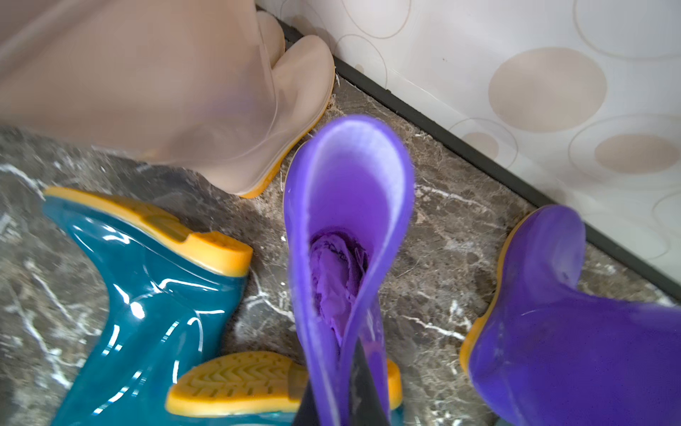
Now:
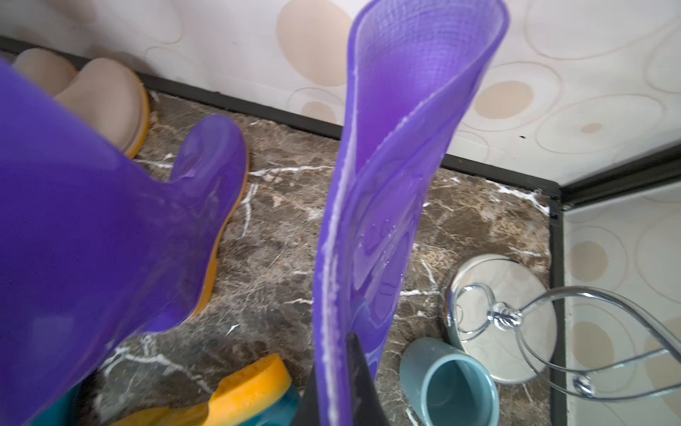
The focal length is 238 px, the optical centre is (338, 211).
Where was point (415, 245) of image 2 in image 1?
hidden
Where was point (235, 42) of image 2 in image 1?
[445, 59]
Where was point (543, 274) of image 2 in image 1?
out of view
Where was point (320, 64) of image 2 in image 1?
[525, 107]
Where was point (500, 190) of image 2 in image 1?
[658, 299]
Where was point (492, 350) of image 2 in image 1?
out of view
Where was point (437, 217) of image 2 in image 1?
hidden
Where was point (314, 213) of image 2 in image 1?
[452, 244]
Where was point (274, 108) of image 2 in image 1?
[437, 124]
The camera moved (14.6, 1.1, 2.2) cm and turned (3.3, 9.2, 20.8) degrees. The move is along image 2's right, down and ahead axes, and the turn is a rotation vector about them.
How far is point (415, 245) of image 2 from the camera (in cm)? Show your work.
In image 1: hidden, so can't triangulate
Depth ~ 32.9 cm
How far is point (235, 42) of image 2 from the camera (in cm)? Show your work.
In image 1: (445, 59)
Lens distortion: small, but non-square pixels can throw off triangulation
Depth ~ 29.9 cm
